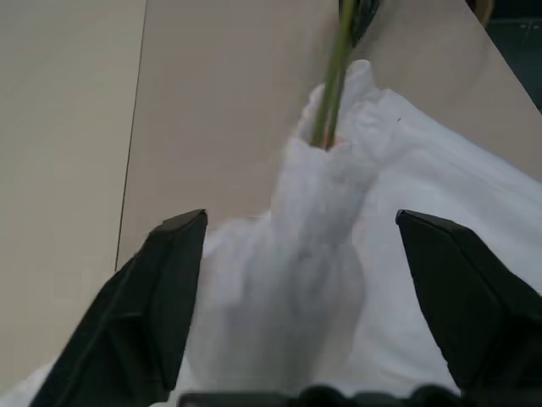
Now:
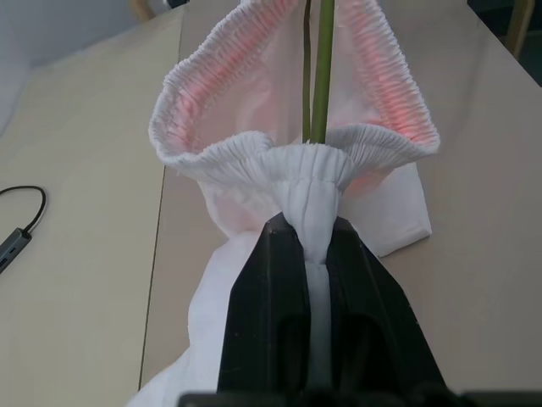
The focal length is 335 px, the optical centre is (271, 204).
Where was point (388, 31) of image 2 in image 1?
moved
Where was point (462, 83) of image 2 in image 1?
[440, 50]
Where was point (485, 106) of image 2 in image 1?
[460, 74]
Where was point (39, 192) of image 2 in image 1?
out of view
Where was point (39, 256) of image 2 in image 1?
out of view
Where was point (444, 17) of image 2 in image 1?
out of view
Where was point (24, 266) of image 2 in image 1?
out of view
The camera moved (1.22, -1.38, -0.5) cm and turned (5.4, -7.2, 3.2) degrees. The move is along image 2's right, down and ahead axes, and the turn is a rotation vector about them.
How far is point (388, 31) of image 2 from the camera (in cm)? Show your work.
In image 1: it moved, so can't triangulate
Depth by eye ≈ 10.5 cm
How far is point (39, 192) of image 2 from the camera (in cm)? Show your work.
In image 1: out of view, so can't triangulate
Depth by eye ≈ 48.6 cm
